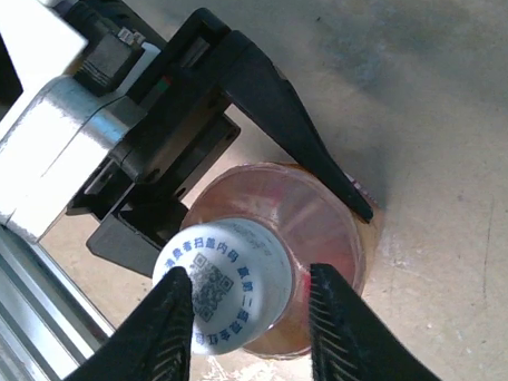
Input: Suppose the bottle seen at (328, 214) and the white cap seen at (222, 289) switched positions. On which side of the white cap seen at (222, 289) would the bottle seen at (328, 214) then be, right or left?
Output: left
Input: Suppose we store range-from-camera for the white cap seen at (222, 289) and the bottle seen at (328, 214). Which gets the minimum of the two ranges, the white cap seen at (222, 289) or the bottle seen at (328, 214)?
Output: the white cap
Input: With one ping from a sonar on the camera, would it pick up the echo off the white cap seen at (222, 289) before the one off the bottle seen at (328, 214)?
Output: yes
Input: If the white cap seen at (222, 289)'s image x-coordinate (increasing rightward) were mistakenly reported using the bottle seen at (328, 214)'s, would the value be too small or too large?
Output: too large
